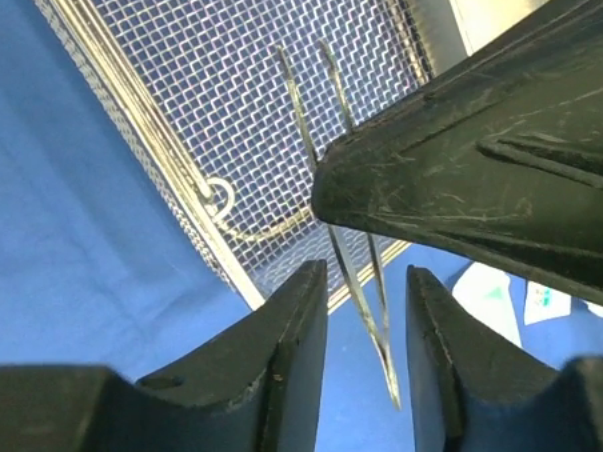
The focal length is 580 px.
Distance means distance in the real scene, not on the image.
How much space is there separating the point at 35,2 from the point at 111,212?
93 millimetres

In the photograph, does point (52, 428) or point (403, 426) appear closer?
point (52, 428)

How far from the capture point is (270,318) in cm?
10.5

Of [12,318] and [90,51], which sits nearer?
[90,51]

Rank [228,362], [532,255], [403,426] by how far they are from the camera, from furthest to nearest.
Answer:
[403,426] > [532,255] > [228,362]

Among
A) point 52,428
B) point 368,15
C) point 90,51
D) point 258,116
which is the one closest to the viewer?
point 52,428

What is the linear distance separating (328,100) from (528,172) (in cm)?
22.4

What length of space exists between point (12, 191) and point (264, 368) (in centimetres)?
21.4

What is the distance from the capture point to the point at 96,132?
0.269 metres

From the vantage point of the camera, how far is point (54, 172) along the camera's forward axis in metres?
0.263

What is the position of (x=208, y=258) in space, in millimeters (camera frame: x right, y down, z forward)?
(-42, 15, 275)

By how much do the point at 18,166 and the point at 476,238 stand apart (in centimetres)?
21.1

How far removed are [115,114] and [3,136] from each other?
4.7 centimetres

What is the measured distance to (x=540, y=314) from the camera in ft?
1.435

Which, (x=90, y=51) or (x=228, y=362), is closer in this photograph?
(x=228, y=362)

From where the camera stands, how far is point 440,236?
11.4 centimetres

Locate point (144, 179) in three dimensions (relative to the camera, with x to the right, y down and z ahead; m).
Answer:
(-0.073, -0.022, 0.282)

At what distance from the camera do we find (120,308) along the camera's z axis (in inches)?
11.25

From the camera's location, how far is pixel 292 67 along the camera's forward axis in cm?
30.7

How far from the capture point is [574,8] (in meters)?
0.101

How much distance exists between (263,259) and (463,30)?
0.165m

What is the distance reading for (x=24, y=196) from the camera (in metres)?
0.260

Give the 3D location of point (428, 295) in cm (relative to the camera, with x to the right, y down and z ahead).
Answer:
(2.6, 1.4, 11.3)
